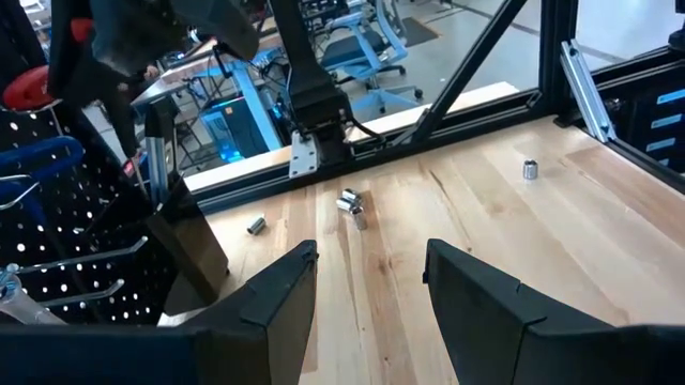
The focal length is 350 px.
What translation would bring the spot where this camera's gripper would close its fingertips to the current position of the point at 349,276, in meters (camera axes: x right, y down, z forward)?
(-0.005, 0.075, 0.292)

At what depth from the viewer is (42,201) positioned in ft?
0.971

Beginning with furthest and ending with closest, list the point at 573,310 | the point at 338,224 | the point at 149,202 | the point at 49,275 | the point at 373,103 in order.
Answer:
the point at 373,103, the point at 338,224, the point at 149,202, the point at 49,275, the point at 573,310

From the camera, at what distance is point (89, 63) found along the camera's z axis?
0.678 ft

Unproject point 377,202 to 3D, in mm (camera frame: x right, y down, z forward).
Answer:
(47, 10, 500)

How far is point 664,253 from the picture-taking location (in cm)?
31.4

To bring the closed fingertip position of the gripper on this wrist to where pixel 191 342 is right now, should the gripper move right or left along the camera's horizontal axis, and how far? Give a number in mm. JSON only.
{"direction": "left", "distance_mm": 26}

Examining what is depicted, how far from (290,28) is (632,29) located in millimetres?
3075

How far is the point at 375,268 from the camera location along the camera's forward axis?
0.399 metres

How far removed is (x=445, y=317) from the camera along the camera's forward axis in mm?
90

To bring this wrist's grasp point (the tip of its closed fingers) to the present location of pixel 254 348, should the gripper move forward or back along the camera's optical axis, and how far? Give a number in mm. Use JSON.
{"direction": "back", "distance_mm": 59}

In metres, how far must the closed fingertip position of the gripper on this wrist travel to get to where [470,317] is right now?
0.038

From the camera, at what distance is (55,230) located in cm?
30.3

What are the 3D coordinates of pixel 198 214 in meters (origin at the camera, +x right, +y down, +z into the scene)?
(-0.165, 0.021, 0.390)

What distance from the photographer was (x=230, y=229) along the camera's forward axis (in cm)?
55.2

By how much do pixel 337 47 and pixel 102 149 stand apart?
2249 mm

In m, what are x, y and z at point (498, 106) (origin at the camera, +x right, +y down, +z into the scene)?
(0.261, -0.151, 0.586)

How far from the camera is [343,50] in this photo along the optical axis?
2291 millimetres

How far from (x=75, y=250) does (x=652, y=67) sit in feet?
2.701

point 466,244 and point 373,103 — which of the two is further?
point 373,103

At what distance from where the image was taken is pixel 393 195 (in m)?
0.504

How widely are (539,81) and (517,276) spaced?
1.152 ft

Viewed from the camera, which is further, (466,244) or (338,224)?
(338,224)

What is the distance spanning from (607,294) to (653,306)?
0.030 meters

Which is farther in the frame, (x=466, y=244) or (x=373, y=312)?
(x=466, y=244)

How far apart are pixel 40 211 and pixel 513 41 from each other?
3.526m

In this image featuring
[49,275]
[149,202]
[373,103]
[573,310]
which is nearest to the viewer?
[573,310]
